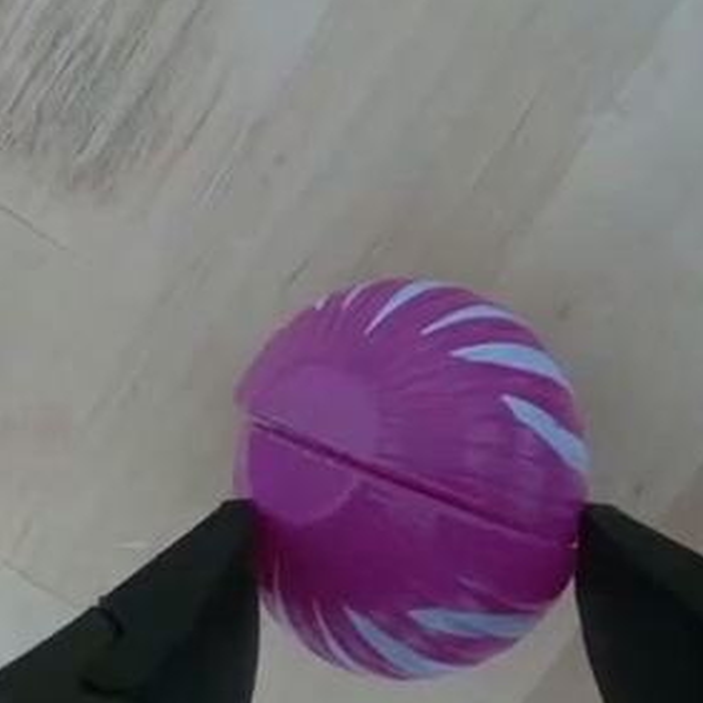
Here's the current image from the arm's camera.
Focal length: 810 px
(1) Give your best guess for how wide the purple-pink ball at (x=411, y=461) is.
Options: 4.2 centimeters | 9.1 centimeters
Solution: 4.2 centimeters
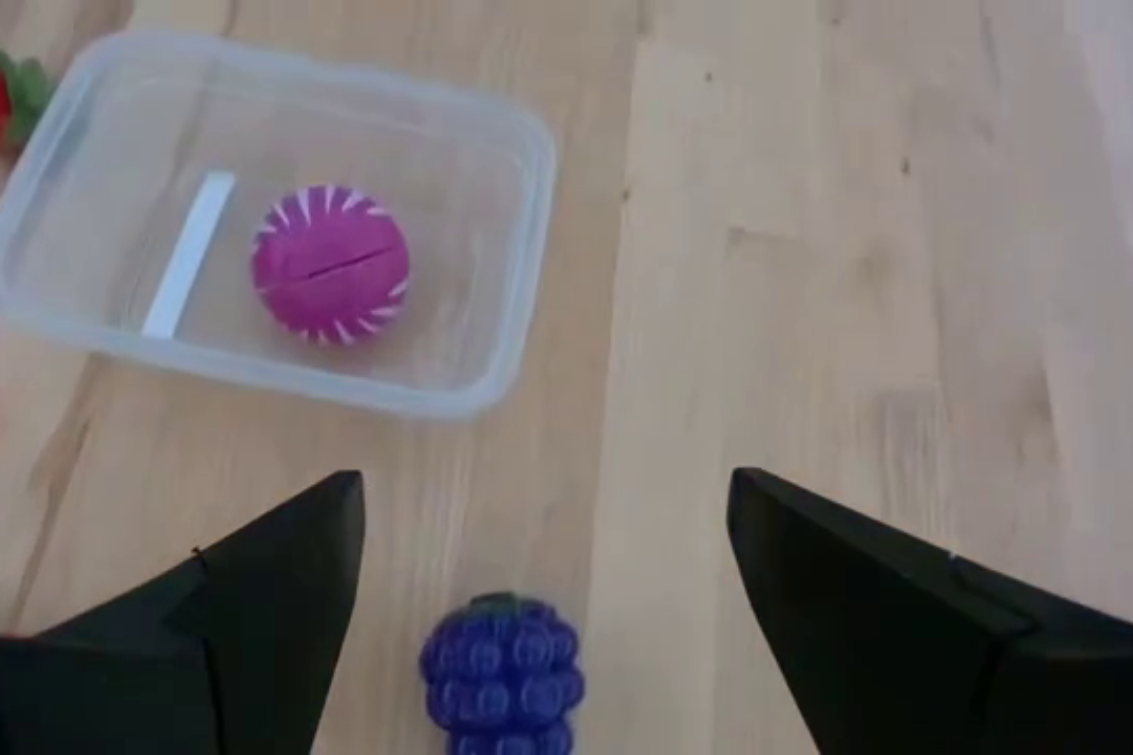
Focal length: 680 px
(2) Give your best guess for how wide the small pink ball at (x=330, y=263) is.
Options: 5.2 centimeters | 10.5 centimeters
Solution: 5.2 centimeters
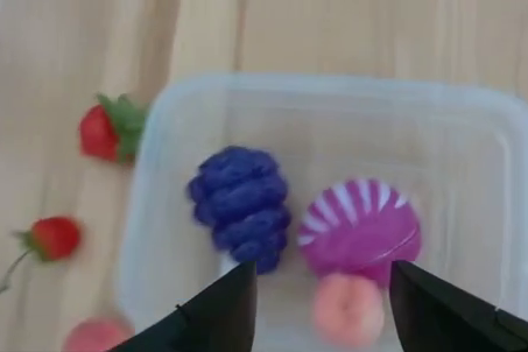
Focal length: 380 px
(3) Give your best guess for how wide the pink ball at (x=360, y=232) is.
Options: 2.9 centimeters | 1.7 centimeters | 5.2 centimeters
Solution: 5.2 centimeters
